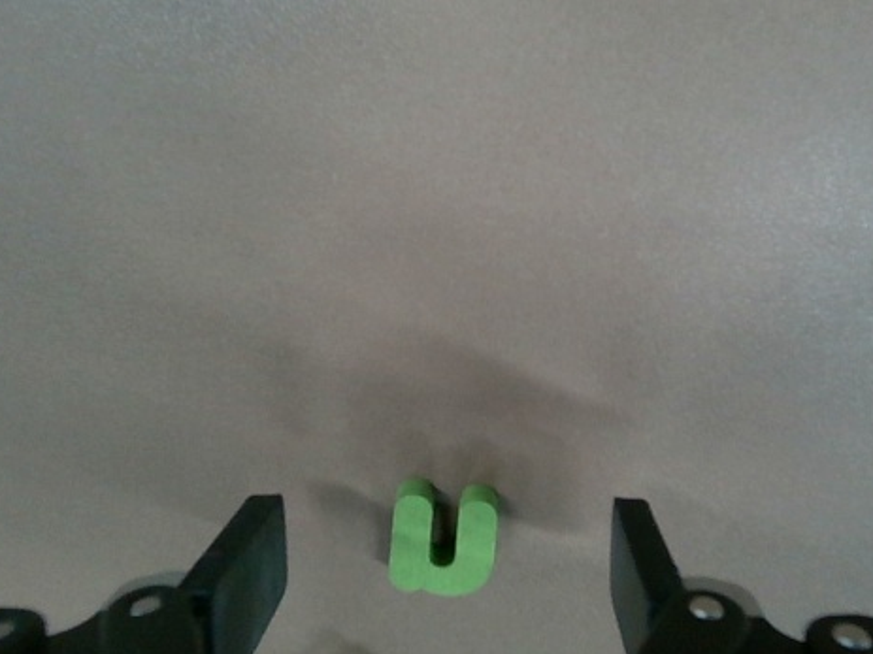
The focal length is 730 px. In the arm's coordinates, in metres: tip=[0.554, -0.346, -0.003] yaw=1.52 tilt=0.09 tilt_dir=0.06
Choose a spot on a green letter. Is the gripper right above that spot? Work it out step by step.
Green letter: at (445, 577)
Where the gripper would land: (446, 553)
Error right in the picture ≈ 0.000 m
Error up in the picture ≈ -0.005 m
Picture right, in the arm's axes = (cos(yaw), sin(yaw)) = (cos(1.52), sin(1.52)) = (0.051, 0.999)
Picture up, in the arm's axes = (-sin(yaw), cos(yaw)) = (-0.999, 0.051)
Move = error right × picture right + error up × picture up = 0.000 × (0.051, 0.999) + (-0.005) × (-0.999, 0.051) = (0.005, 0.000) m
New position = tip + move = (0.554, -0.346) + (0.005, 0.000) = (0.559, -0.346) m
Length of the move = √(0.005² + 0.000²) = 0.005 m
Lined up (within 0.02 m)? 0.005 < 0.02, so yes
